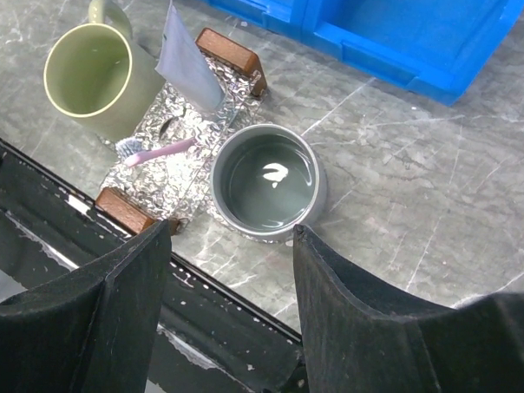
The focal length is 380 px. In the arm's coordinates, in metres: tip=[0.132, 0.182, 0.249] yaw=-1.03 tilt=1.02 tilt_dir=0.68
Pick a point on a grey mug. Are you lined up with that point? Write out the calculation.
Grey mug: at (269, 180)
Going straight down, the gripper lands at: (278, 232)
Gap right in the picture: about -0.020 m
Gap up in the picture: about 0.052 m
Picture right, in the arm's axes = (cos(yaw), sin(yaw)) = (cos(-1.03), sin(-1.03)) = (0.515, -0.857)
Picture up, in the arm's axes = (-sin(yaw), cos(yaw)) = (0.857, 0.515)
Move = gap right * picture right + gap up * picture up = -0.020 * (0.515, -0.857) + 0.052 * (0.857, 0.515) = (0.034, 0.044) m
Goal = tip + move = (0.132, 0.182) + (0.034, 0.044) = (0.166, 0.226) m
Distance to move = sqrt(0.034^2 + 0.044^2) = 0.056 m
Lined up (within 0.02 m)? 0.056 >= 0.02, so no
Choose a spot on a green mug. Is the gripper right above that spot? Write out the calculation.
Green mug: at (90, 75)
Going straight down, the gripper lands at: (278, 232)
Gap right in the picture: about -0.210 m
Gap up in the picture: about 0.168 m
Picture right, in the arm's axes = (cos(yaw), sin(yaw)) = (cos(-1.03), sin(-1.03)) = (0.515, -0.857)
Picture up, in the arm's axes = (-sin(yaw), cos(yaw)) = (0.857, 0.515)
Move = gap right * picture right + gap up * picture up = -0.210 * (0.515, -0.857) + 0.168 * (0.857, 0.515) = (0.036, 0.266) m
Goal = tip + move = (0.132, 0.182) + (0.036, 0.266) = (0.168, 0.448) m
Distance to move = sqrt(0.036^2 + 0.266^2) = 0.268 m
Lined up (within 0.02 m)? 0.268 >= 0.02, so no
